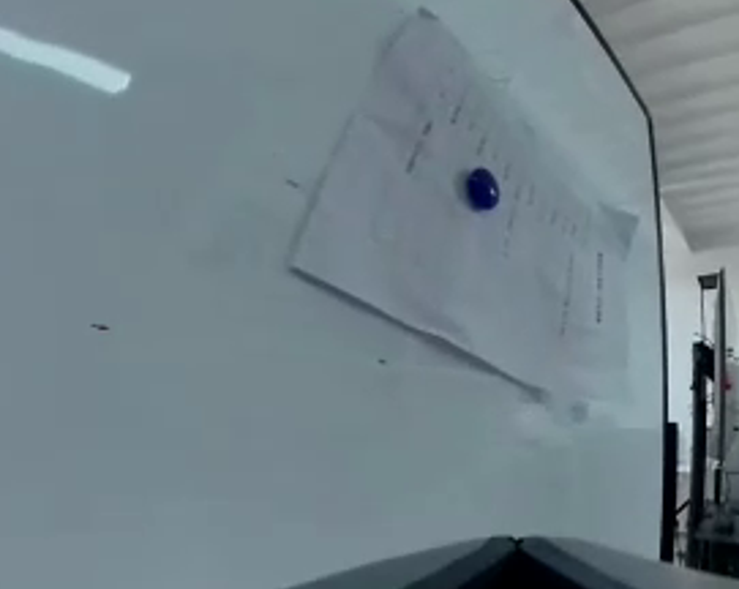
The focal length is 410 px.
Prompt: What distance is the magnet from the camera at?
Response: 0.272 m.

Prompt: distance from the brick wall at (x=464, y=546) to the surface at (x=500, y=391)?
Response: I can't answer that: there isn't a brick wall in the photo.

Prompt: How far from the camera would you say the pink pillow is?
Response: The camera can't see the pink pillow from here.

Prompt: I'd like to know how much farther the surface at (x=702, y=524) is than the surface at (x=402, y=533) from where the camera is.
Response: 1.203 m.

